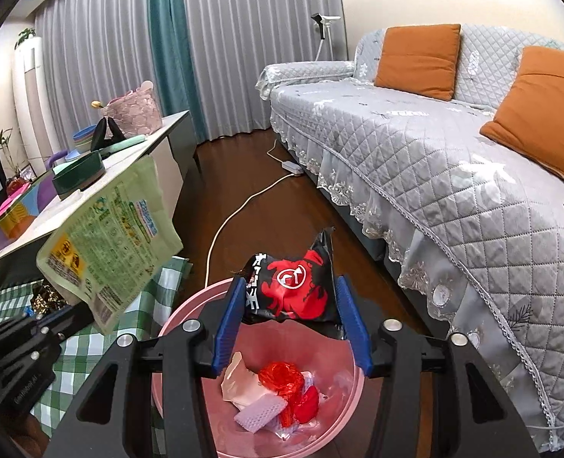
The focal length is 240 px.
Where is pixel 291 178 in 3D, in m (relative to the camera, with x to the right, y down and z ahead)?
(0.046, -0.260, 1.180)

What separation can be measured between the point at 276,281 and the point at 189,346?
59mm

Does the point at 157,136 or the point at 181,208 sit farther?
the point at 181,208

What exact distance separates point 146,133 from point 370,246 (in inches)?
33.67

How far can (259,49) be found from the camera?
5.285 ft

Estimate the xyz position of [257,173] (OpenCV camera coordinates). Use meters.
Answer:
(-0.135, -0.306, 1.276)

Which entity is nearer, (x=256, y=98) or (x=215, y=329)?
(x=215, y=329)

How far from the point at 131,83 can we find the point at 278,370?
91.01 inches

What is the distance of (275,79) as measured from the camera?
1.341m

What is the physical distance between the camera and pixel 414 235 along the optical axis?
0.373 meters

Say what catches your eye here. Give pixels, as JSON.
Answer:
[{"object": "bin", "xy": [340, 413]}]

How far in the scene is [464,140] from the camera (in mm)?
298

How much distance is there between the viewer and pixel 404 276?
15.81 inches

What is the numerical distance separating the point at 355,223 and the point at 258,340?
434mm

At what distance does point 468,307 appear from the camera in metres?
0.256

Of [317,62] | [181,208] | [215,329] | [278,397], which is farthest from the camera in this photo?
[317,62]

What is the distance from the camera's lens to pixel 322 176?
2.393 ft

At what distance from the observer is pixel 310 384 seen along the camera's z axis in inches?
15.60
